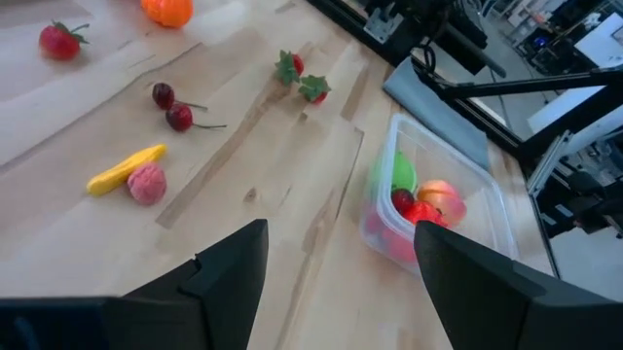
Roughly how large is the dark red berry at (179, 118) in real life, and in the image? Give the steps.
True span ≈ 2.4 cm
Edge pixels: (179, 104), (179, 131)
Span in the image = 131 - 104 = 27 px
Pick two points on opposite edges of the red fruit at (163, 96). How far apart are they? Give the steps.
True span ≈ 2.3 cm
Edge pixels: (163, 83), (163, 109)
Span in the image = 109 - 83 = 26 px
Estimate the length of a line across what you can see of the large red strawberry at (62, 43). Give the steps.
True span ≈ 2.7 cm
Edge pixels: (62, 60), (64, 26)
Span in the image = √((64 - 62)² + (60 - 26)²) = 34 px
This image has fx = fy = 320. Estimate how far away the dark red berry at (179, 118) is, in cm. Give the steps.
Depth = focal length × true span / span in the image = 320 × 2.4 / 27 = 28.4 cm
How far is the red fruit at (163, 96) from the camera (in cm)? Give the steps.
Depth = focal length × true span / span in the image = 320 × 2.3 / 26 = 28.3 cm
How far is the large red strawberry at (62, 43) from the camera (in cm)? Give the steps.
Depth = focal length × true span / span in the image = 320 × 2.7 / 34 = 25.4 cm
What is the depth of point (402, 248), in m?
0.29
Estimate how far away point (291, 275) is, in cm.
25.5
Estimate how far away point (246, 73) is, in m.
0.38
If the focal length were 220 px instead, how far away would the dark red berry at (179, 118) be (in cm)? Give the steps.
Depth = focal length × true span / span in the image = 220 × 2.4 / 27 = 19.6 cm
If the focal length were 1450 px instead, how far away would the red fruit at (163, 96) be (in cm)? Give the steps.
Depth = focal length × true span / span in the image = 1450 × 2.3 / 26 = 128.3 cm
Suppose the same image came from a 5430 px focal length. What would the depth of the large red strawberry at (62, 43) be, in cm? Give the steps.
Depth = focal length × true span / span in the image = 5430 × 2.7 / 34 = 431.2 cm
